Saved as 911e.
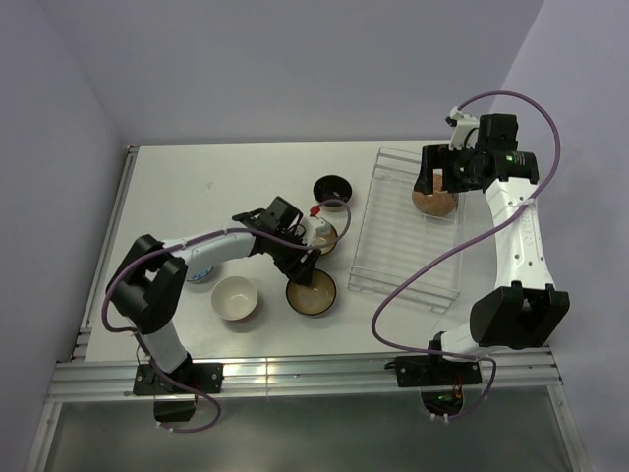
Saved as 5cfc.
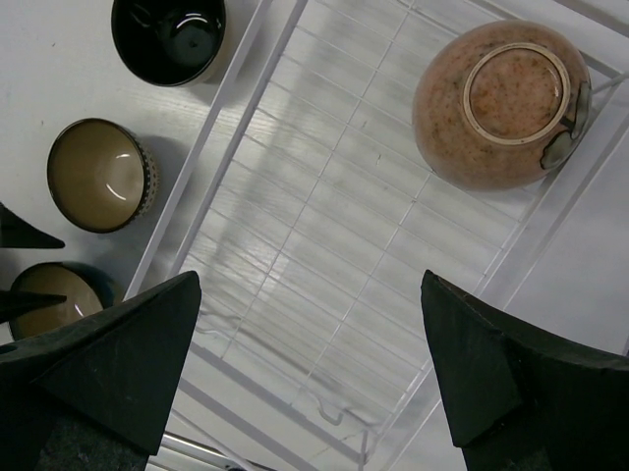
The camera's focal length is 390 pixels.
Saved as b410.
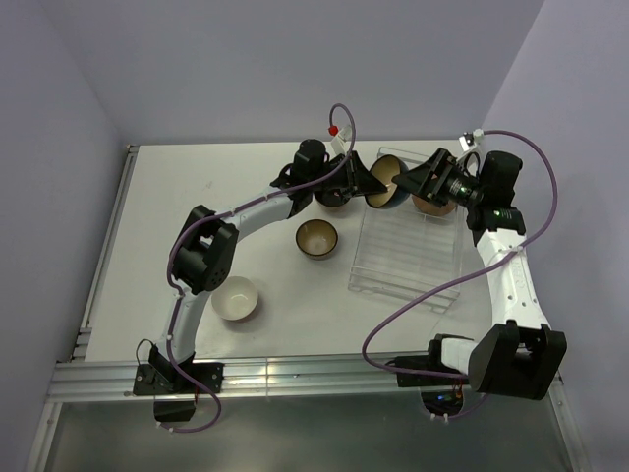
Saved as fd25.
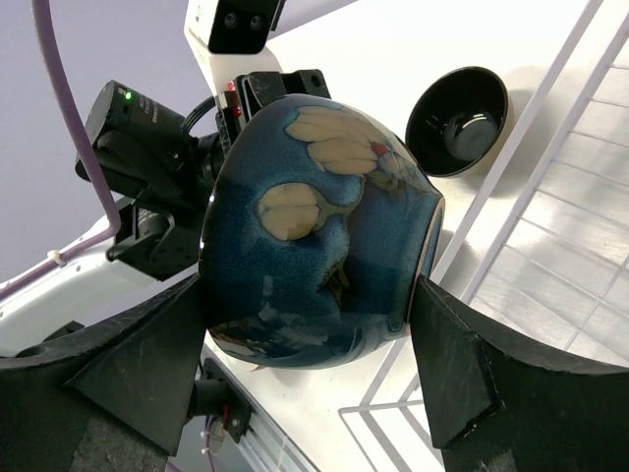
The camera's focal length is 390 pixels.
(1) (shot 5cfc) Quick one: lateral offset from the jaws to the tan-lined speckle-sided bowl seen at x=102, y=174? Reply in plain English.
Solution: 9.5 in left, approximately.
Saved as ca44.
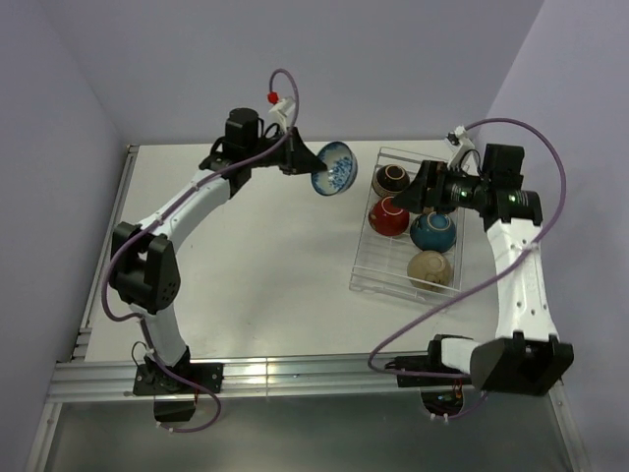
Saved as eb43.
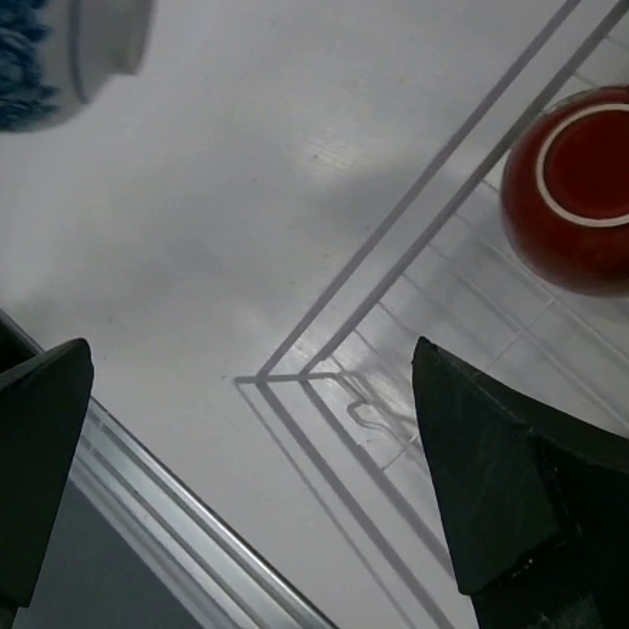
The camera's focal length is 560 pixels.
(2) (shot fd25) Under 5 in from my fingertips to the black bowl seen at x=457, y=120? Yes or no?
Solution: no
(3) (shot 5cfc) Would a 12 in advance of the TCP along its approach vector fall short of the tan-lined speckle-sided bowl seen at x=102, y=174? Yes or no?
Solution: no
